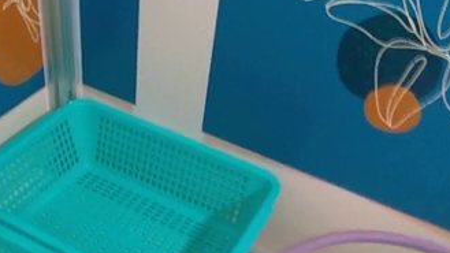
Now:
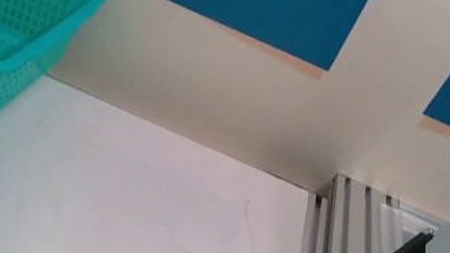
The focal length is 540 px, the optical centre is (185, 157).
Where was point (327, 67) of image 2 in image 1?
out of view
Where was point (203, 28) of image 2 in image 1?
[375, 211]
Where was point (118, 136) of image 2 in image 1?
out of view
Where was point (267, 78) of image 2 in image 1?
out of view
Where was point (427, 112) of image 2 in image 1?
out of view
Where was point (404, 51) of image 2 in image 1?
out of view
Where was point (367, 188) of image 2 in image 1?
out of view
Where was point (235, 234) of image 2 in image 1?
out of view
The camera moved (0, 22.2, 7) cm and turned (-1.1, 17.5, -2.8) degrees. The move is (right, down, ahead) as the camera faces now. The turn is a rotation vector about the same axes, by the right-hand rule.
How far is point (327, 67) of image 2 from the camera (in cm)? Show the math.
Match in image 1: out of view, so can't triangulate
Depth ≈ 64.6 cm
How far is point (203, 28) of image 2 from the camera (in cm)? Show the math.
Match in image 1: (375, 211)
Lens distortion: small
Corrected for the turn = (375, 211) rotated by (1.1, -17.5, 2.8) degrees = (200, 203)
Parallax in y = 203 − 28 = 175 px
Pixels from centre = 203 − 157 = 46 px
Depth = (focal length × move down − pixels from centre × move ahead) ÷ parallax = (540 × 22.2 − 46 × 7) ÷ 175 = (11988 − 322) ÷ 175 = 11666 ÷ 175 = 66.7 cm
